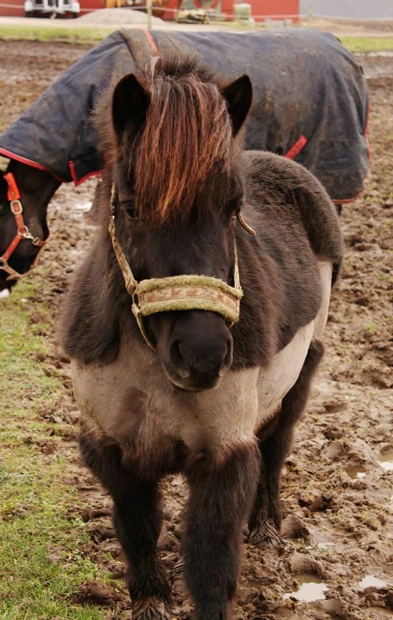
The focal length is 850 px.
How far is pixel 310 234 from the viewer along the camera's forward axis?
3898 mm

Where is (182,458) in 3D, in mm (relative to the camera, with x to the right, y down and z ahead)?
(-47, 493, 2828)

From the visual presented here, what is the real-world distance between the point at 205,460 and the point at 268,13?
29853 millimetres

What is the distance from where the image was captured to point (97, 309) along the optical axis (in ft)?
9.45

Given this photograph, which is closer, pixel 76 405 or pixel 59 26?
pixel 76 405

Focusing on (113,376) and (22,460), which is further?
(22,460)

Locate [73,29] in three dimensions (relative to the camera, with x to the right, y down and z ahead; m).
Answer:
(-3.41, -7.79, 23.61)

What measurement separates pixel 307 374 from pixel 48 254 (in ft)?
13.9

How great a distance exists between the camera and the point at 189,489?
2.87m

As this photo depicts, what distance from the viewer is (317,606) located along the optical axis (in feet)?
11.1

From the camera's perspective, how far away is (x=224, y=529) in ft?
9.23

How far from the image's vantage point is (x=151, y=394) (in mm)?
2760

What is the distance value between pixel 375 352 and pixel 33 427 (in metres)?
2.54

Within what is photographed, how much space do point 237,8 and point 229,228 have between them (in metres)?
28.7

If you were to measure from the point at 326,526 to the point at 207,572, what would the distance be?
1277 mm

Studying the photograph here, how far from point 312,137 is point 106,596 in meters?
4.50

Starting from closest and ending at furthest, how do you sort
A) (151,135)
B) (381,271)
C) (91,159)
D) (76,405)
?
(151,135)
(76,405)
(91,159)
(381,271)

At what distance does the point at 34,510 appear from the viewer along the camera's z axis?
12.6ft

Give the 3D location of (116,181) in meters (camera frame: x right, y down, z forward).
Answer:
(-0.25, -0.40, 2.64)

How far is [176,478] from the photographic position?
4293 millimetres

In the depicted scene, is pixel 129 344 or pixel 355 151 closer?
pixel 129 344

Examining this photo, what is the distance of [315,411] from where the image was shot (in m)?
5.11

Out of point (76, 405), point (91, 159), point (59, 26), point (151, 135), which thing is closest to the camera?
point (151, 135)
